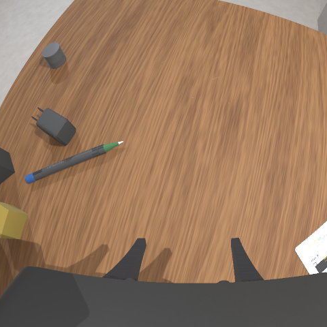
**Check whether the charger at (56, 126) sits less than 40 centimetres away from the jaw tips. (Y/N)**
Y.

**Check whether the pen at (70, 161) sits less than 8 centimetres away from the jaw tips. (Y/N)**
N.

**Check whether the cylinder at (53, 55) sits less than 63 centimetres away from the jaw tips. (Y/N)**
Y.

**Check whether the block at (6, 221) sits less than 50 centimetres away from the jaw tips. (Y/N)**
Y.

